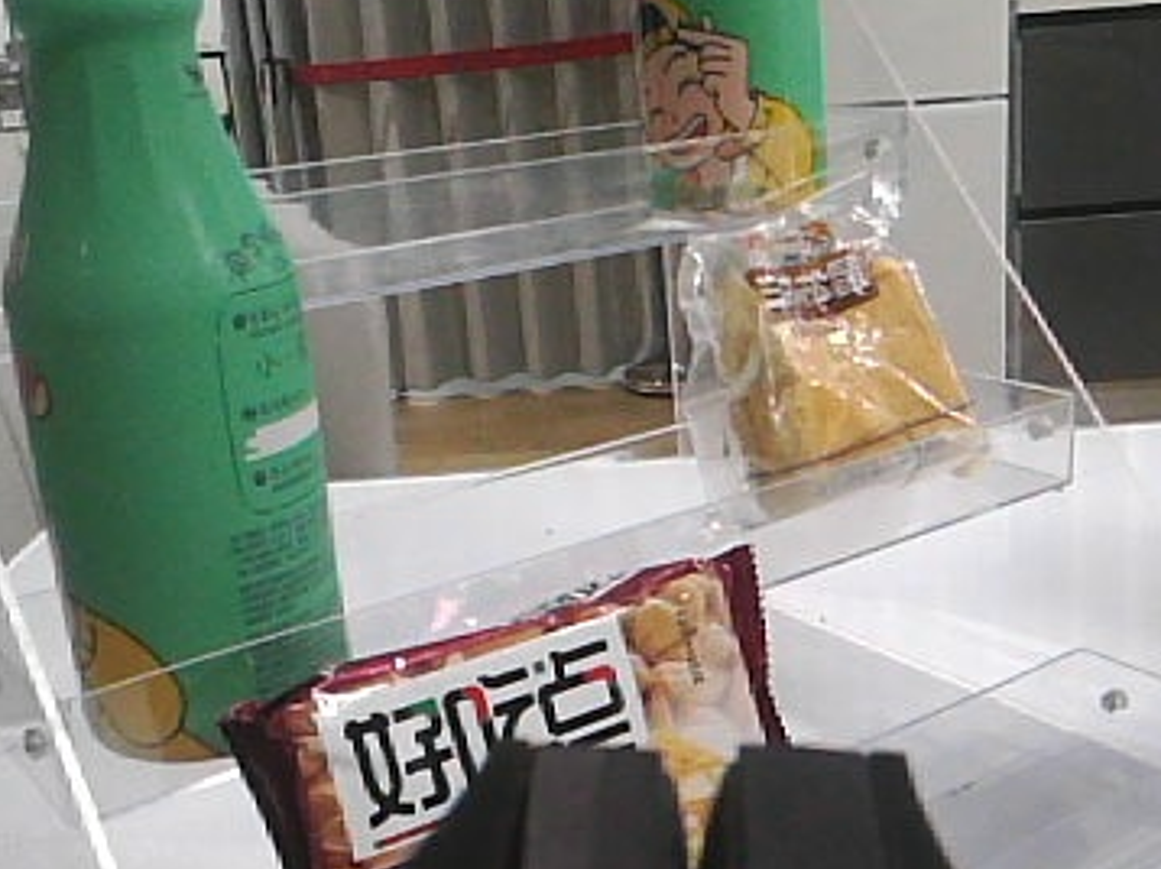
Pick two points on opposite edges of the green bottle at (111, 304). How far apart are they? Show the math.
Physical size: about 6.3 cm
Endpoints: (8, 322), (296, 274)
Apparent size = sqrt((296 - 8)^2 + (322 - 274)^2) = 292 px
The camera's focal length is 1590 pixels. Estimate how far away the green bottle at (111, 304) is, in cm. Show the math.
Depth = focal length * physical size / apparent size = 1590 * 6.3 / 292 = 34.3 cm
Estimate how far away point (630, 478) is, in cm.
91.4
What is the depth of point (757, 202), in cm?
53.8
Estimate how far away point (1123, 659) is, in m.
0.639
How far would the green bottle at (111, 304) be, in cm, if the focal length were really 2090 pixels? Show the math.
Depth = focal length * physical size / apparent size = 2090 * 6.3 / 292 = 45.1 cm
